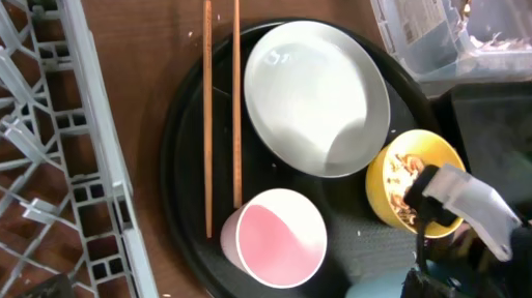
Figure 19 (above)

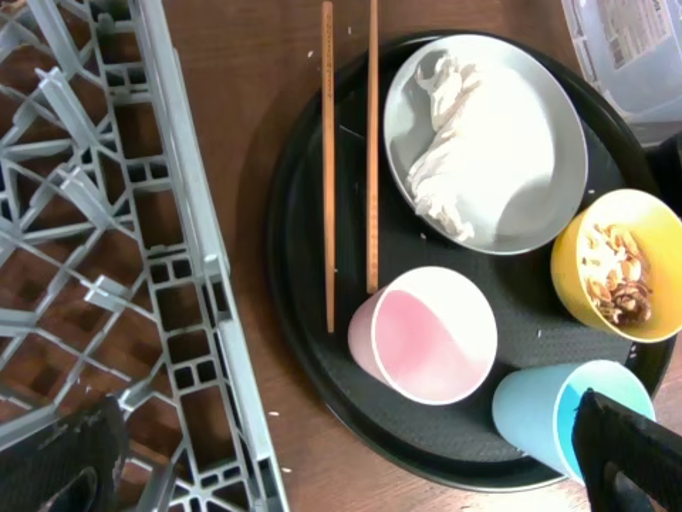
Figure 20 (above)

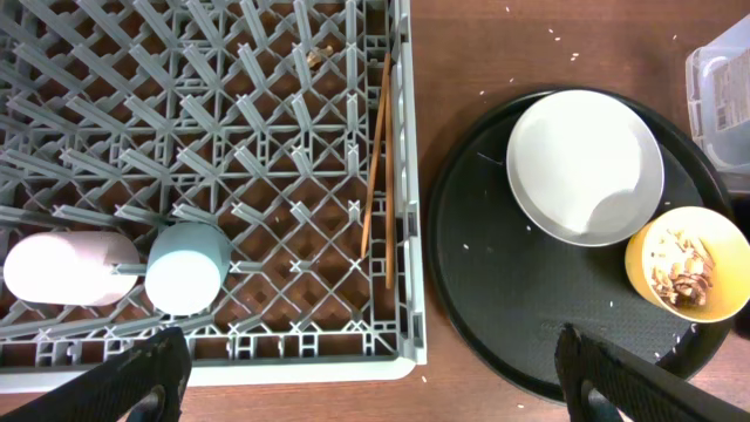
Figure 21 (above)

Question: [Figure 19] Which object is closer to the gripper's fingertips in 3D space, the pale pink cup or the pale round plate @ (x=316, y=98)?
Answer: pale pink cup

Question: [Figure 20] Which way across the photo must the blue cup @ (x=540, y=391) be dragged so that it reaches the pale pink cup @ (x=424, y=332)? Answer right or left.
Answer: left

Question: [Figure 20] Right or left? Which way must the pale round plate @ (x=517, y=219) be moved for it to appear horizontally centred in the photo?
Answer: left

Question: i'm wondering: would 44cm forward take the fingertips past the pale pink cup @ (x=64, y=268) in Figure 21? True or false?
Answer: true

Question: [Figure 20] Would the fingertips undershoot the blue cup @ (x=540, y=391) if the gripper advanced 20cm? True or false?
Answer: false

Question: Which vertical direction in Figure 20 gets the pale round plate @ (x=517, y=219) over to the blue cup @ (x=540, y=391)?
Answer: down

